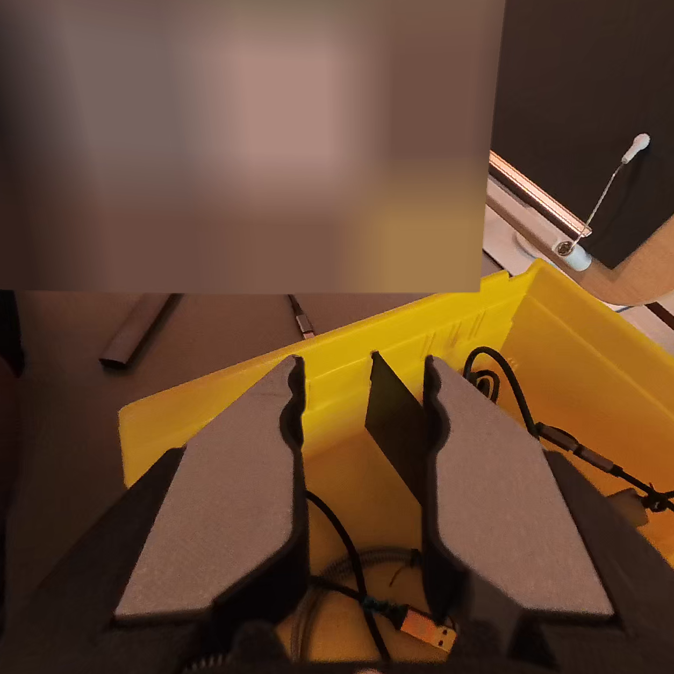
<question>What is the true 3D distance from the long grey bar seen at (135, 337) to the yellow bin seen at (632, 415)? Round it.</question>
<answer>14 inches</answer>
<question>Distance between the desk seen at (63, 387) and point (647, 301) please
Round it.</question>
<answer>17 inches</answer>
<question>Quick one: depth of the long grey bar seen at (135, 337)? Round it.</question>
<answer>14 inches</answer>
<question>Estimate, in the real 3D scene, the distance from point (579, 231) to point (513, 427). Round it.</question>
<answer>12 inches</answer>
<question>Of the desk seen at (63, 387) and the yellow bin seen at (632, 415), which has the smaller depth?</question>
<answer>the yellow bin</answer>
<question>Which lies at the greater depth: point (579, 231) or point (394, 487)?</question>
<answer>point (579, 231)</answer>
